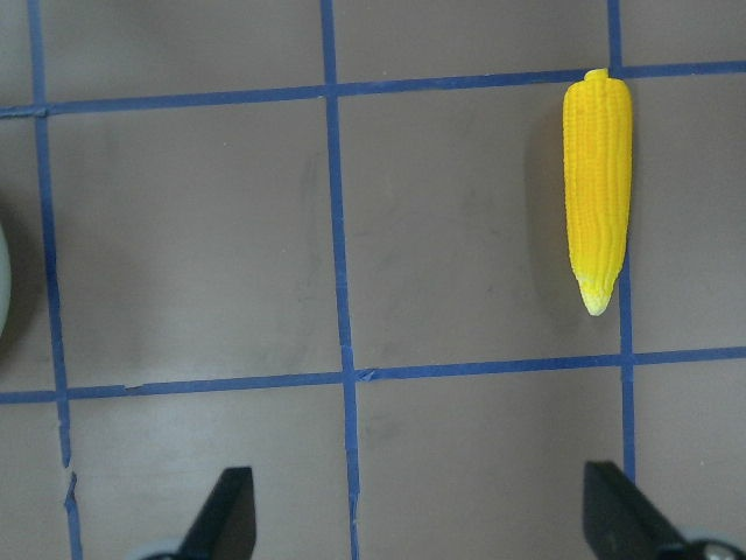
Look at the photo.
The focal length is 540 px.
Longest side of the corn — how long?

Around 0.189 m long.

